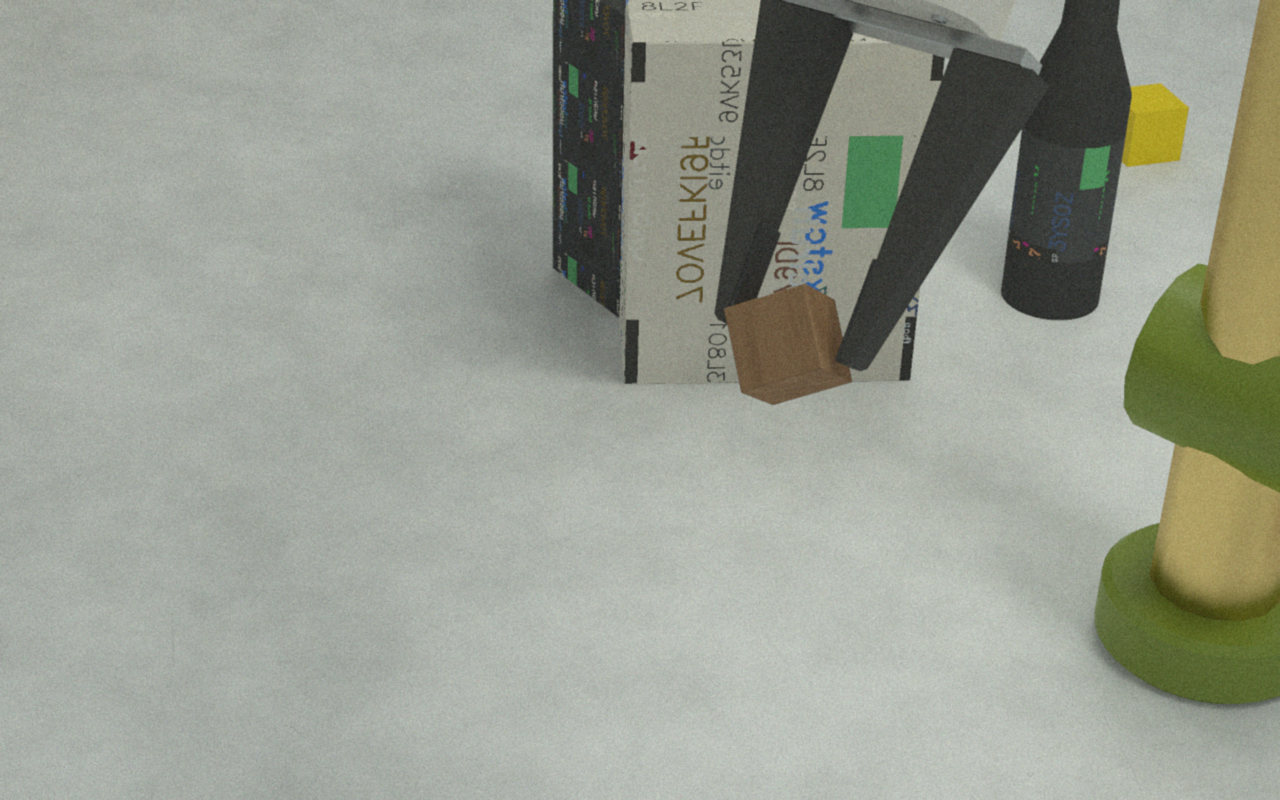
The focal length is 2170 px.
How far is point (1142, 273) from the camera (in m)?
1.357
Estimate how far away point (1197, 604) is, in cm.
101.2
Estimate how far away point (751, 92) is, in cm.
68.6
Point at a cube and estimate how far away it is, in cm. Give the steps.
Pixel: (1154, 126)
Edges: (1151, 163), (1161, 84)
Span in the image = √((1161 − 1151)² + (163 − 84)²) = 80 px
Real span ≈ 5.6 cm
Depth = focal length × real span ÷ span in the image = 2170 × 5.6 ÷ 80 = 151.9 cm
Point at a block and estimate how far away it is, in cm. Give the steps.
Pixel: (787, 344)
Edges: (734, 356), (841, 332)
Span in the image = √((841 − 734)² + (356 − 332)²) = 110 px
Real span ≈ 3.5 cm
Depth = focal length × real span ÷ span in the image = 2170 × 3.5 ÷ 110 = 69.0 cm
